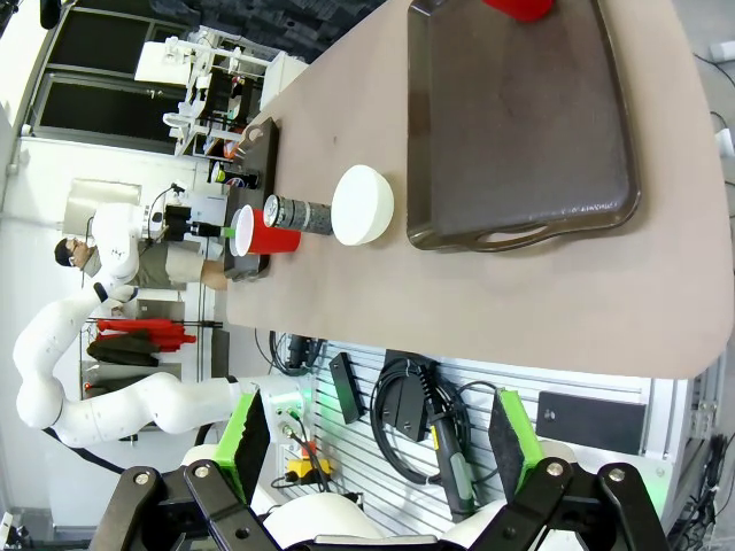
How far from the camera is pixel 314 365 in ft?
3.345

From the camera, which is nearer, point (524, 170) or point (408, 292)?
point (524, 170)

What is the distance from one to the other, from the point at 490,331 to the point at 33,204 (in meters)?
4.005

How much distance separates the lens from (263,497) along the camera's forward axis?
112.1 centimetres

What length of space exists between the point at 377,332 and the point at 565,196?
327mm

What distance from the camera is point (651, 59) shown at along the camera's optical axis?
278 millimetres

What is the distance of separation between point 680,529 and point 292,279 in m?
1.037

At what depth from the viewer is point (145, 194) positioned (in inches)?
136.26

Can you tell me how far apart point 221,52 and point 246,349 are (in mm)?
2585

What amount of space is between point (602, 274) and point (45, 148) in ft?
13.761

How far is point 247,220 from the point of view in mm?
757

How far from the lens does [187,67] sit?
2.673 m

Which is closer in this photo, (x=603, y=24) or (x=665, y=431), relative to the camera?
(x=603, y=24)

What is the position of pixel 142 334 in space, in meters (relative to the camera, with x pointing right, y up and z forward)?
(-2.186, -0.475, 3.531)

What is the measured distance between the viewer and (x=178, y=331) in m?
3.724

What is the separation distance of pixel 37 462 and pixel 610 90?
439.1cm

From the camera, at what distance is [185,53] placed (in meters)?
2.643

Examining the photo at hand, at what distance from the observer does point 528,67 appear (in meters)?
0.390

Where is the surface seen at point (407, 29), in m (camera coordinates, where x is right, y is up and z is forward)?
(0.053, 0.400, 0.568)

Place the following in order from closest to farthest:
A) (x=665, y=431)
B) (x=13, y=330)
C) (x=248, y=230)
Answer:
(x=665, y=431) < (x=248, y=230) < (x=13, y=330)

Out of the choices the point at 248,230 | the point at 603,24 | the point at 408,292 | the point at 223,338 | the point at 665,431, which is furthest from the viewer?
the point at 223,338

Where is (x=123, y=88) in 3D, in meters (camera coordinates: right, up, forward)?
(-2.374, 1.860, 3.161)

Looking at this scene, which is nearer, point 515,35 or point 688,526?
point 515,35
